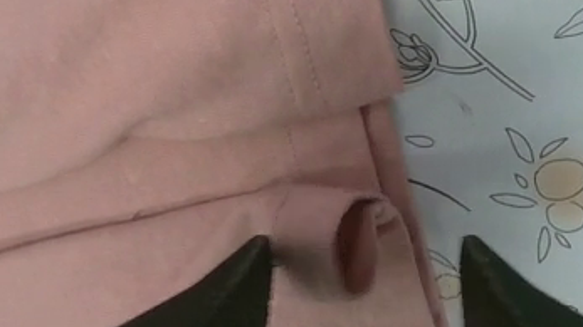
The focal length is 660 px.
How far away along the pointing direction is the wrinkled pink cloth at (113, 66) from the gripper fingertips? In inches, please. Around 1.6 in to go.
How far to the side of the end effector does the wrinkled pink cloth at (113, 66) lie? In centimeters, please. It's 6.2 cm to the left.
